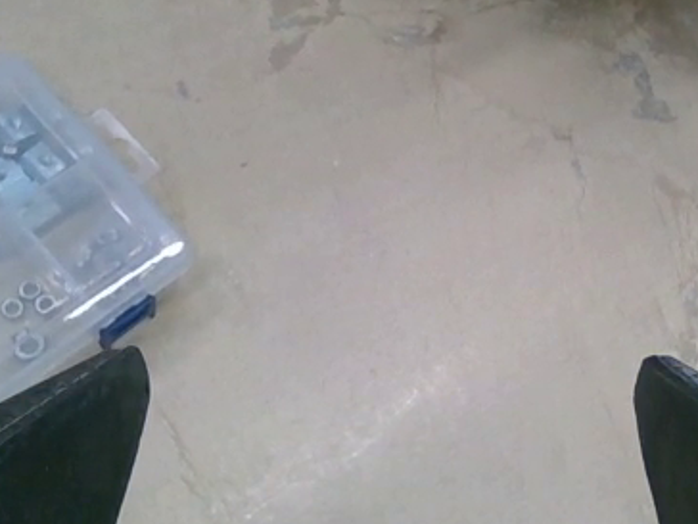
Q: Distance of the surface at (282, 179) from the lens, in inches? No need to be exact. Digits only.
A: 18
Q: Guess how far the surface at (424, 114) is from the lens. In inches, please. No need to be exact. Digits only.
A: 19
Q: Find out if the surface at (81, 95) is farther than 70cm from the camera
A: No.
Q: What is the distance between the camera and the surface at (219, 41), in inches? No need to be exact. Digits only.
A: 19
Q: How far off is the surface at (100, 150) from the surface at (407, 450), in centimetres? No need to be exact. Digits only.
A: 20
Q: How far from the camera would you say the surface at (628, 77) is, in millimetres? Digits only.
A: 539
